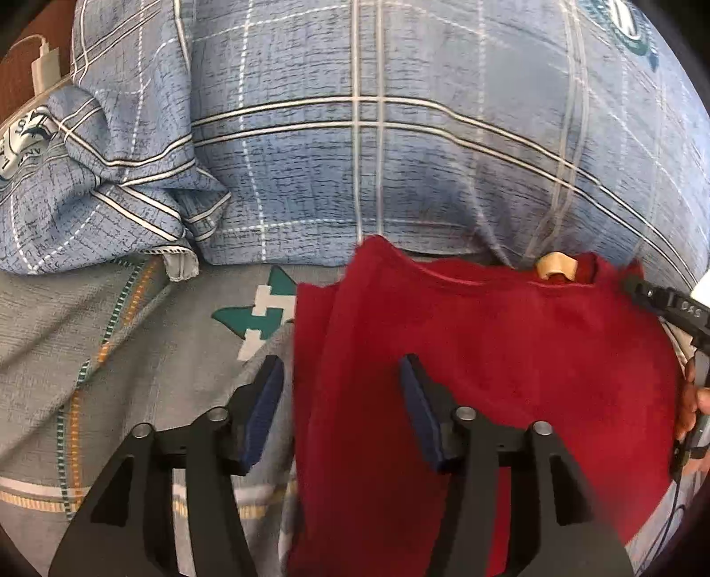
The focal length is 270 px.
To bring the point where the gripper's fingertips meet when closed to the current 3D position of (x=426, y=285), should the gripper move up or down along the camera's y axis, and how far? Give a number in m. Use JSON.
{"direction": "up", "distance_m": 0.038}

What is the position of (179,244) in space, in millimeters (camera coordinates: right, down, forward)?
(-104, -29, 150)

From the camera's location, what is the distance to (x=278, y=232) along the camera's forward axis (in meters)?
0.194

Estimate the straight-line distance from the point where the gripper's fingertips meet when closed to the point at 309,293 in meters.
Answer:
0.038

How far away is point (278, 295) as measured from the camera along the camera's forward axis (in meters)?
0.185

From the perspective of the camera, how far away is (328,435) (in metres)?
0.096

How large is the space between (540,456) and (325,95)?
187mm

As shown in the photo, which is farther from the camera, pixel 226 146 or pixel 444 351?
pixel 226 146

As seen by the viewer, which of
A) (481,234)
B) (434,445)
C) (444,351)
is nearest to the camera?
(434,445)

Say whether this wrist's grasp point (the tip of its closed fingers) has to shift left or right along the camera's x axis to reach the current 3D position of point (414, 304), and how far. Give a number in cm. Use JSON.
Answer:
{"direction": "right", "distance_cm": 3.5}

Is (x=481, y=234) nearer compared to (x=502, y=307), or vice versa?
(x=502, y=307)

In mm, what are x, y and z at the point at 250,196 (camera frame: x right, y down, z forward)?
(-65, -67, 180)

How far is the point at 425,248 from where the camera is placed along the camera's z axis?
0.626ft

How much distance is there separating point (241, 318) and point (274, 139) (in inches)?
4.57

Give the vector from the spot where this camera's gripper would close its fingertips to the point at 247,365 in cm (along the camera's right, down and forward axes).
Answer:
(-5.0, 0.5, 0.4)

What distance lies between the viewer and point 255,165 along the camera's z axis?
16.0 cm

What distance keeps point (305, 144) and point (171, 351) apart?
0.154 meters

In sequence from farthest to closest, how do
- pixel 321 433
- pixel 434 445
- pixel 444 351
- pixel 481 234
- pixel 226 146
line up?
pixel 481 234 → pixel 226 146 → pixel 444 351 → pixel 321 433 → pixel 434 445

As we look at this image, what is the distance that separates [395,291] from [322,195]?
87 millimetres

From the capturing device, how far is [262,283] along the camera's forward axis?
0.190 meters

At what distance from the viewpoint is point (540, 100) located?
110 mm

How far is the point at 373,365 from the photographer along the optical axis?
11.4 centimetres

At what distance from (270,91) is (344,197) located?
0.280 ft

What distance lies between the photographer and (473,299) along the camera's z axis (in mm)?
138

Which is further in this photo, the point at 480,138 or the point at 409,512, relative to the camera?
the point at 480,138

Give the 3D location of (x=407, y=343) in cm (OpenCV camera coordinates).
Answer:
(3.0, 2.4, 12.1)

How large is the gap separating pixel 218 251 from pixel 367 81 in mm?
156
